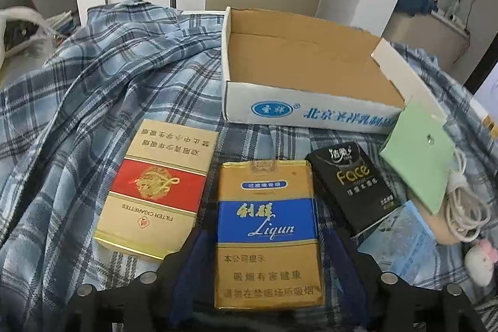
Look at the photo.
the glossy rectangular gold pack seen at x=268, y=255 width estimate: 5.0 cm
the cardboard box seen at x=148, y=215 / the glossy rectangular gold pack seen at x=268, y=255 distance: 6.5 cm
